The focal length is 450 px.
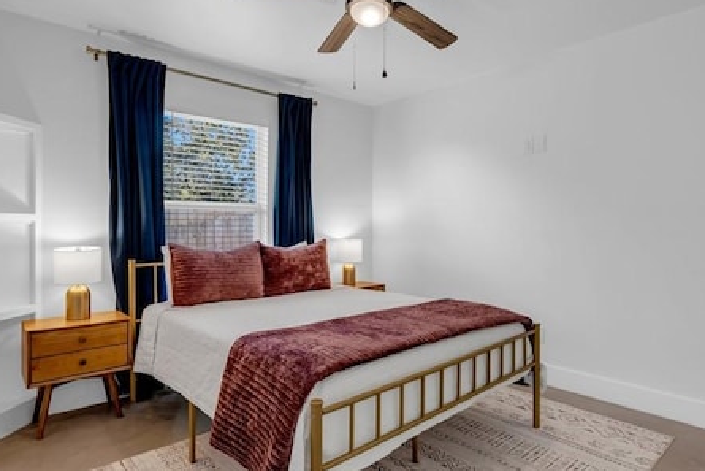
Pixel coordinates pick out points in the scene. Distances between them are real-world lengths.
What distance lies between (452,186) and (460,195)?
0.14 m

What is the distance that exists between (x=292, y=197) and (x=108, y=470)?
2543mm

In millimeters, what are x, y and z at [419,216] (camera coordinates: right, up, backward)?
(701, 201, -4638)

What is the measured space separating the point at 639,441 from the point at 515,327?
949 millimetres

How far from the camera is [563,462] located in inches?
93.9

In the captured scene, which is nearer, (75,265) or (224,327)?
(224,327)

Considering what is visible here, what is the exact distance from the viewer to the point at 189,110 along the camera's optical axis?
3.75 metres

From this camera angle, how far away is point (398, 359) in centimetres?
203

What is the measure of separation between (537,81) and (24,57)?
12.0 ft

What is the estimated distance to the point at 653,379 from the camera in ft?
9.75

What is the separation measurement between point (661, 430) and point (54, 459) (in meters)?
3.51

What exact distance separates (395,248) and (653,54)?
9.44ft

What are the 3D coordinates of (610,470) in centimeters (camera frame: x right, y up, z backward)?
(134, -121, -228)

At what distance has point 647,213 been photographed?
2.96 m

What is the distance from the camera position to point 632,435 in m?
2.65

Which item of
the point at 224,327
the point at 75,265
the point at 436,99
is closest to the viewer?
the point at 224,327

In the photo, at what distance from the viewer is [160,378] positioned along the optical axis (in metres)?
2.84

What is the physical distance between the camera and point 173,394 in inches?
138

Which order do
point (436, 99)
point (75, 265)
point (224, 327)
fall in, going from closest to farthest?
point (224, 327) → point (75, 265) → point (436, 99)

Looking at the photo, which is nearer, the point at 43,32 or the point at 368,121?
the point at 43,32

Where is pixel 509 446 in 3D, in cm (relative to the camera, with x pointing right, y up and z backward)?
(91, -121, -257)

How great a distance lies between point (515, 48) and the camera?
3.37m

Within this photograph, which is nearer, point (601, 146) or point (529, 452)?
point (529, 452)
